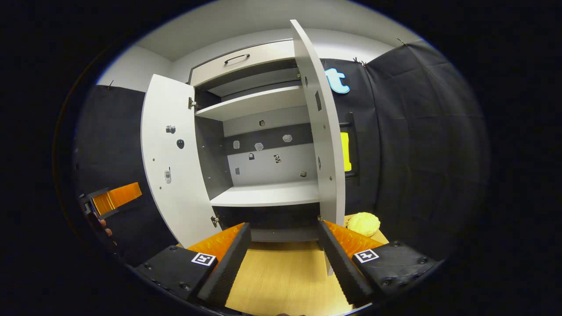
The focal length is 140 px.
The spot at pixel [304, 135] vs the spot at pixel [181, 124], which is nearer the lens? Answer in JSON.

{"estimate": "spot at pixel [181, 124]"}

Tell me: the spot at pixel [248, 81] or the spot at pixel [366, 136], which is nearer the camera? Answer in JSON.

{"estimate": "spot at pixel [248, 81]"}

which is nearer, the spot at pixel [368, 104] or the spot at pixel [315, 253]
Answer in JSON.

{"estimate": "spot at pixel [315, 253]"}

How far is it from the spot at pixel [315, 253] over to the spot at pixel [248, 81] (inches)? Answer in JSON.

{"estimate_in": 40}

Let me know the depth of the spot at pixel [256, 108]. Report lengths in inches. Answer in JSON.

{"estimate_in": 25}

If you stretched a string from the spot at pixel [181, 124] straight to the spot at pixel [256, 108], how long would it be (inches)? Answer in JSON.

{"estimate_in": 14}

